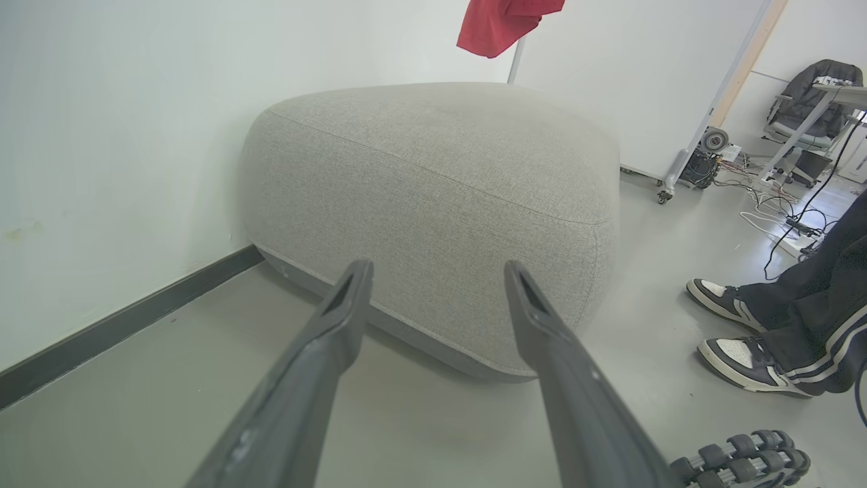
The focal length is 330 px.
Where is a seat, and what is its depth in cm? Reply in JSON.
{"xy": [433, 170], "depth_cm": 39.2}
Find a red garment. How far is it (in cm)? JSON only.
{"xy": [501, 24], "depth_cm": 39.5}
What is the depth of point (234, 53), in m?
0.457
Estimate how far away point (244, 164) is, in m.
0.490
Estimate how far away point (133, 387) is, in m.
0.422
